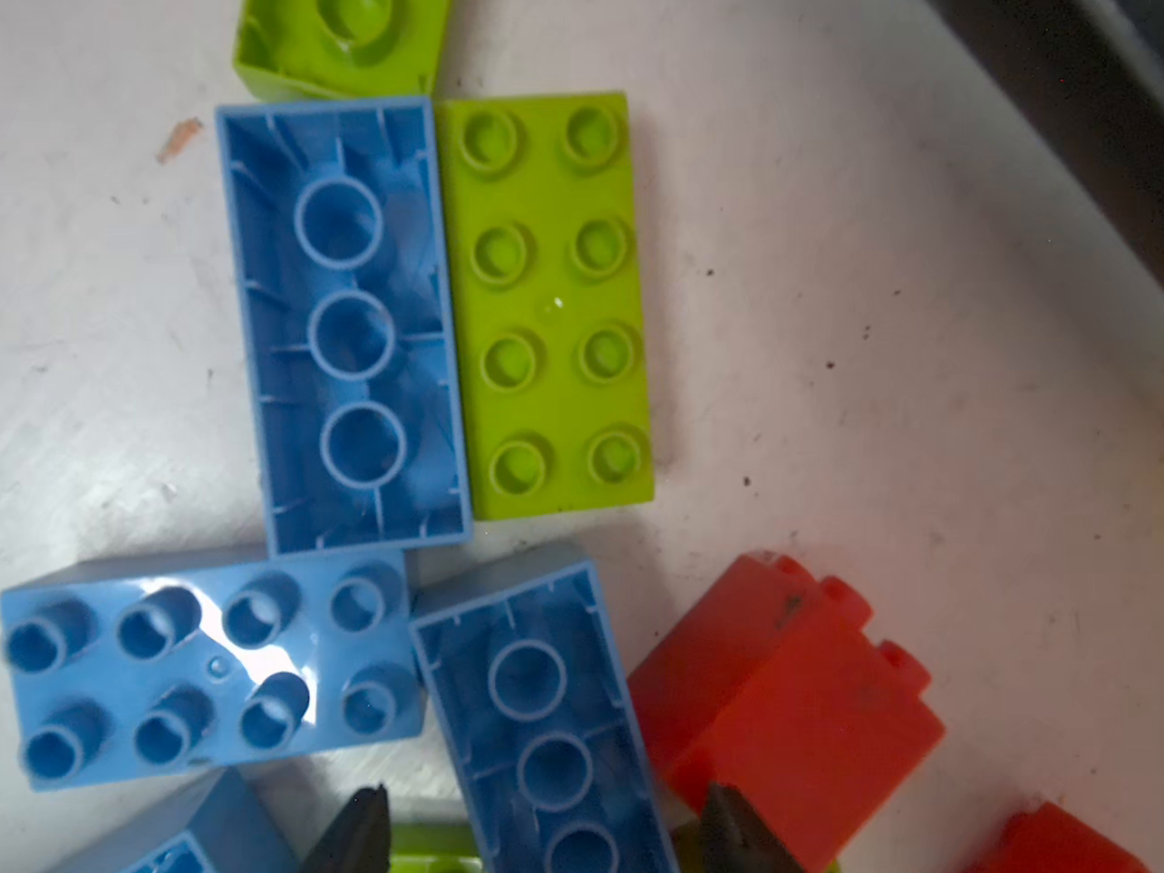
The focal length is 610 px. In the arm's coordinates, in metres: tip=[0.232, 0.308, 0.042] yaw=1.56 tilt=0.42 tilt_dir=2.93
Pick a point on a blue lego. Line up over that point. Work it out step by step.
Blue lego: pixel (513, 639)
Going straight down, the gripper lands at: (525, 789)
Gap right in the image ≈ -0.001 m
Gap up in the image ≈ 0.025 m
Image right, in the arm's axes = (cos(yaw), sin(yaw)) = (cos(1.56), sin(1.56)) = (0.011, 1.000)
Image up, in the arm's axes = (-sin(yaw), cos(yaw)) = (-1.000, 0.011)
Move = gap right × image right + gap up × image up = -0.001 × (0.011, 1.000) + 0.025 × (-1.000, 0.011) = (-0.025, -0.001) m
Target = tip + move = (0.232, 0.308) + (-0.025, -0.001) = (0.207, 0.307) m
Length of the move = √((-0.025)² + (-0.001)²) = 0.025 m
Lined up already (within 0.02 m)? 0.025 ≥ 0.02, so no
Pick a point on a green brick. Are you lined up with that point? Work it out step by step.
Green brick: pixel (531, 155)
Going straight down, the gripper lands at: (525, 789)
Gap right in the image ≈ 0.002 m
Gap up in the image ≈ 0.099 m
Image right, in the arm's axes = (cos(yaw), sin(yaw)) = (cos(1.56), sin(1.56)) = (0.011, 1.000)
Image up, in the arm's axes = (-sin(yaw), cos(yaw)) = (-1.000, 0.011)
Move = gap right × image right + gap up × image up = 0.002 × (0.011, 1.000) + 0.099 × (-1.000, 0.011) = (-0.099, 0.003) m
Target = tip + move = (0.232, 0.308) + (-0.099, 0.003) = (0.133, 0.311) m
Length of the move = √((-0.099)² + 0.003²) = 0.099 m
Lined up (within 0.02 m)? 0.099 ≥ 0.02, so no
